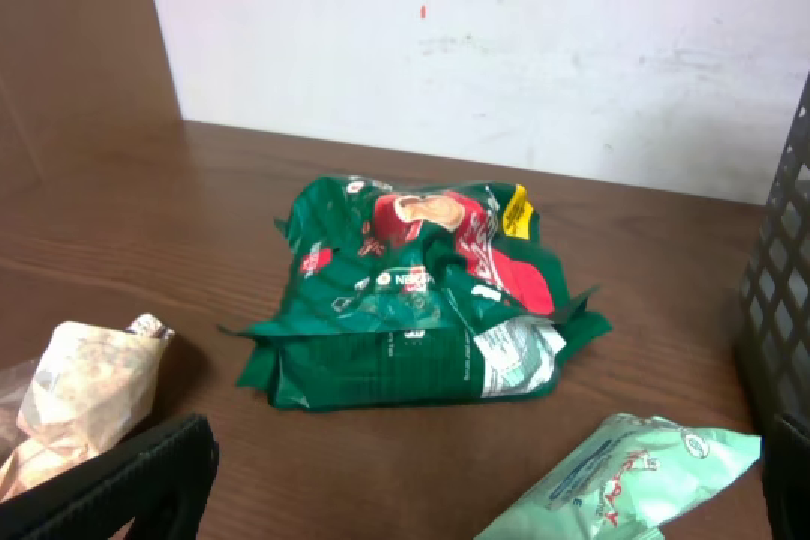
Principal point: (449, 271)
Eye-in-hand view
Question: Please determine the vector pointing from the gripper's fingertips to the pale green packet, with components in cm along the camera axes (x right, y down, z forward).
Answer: (8.9, 5.3, 12.0)

